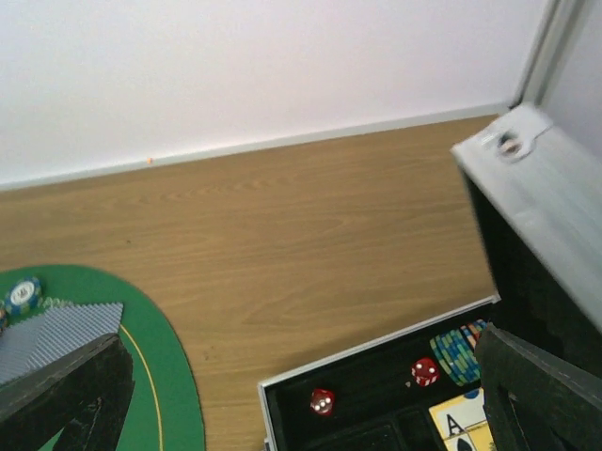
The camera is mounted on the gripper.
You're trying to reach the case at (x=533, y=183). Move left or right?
Right.
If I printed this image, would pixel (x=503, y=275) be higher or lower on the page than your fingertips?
Higher.
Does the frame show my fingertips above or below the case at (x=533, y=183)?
Below.
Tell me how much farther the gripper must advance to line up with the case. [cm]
Around 4.4 cm.
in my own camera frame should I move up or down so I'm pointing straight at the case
Up.
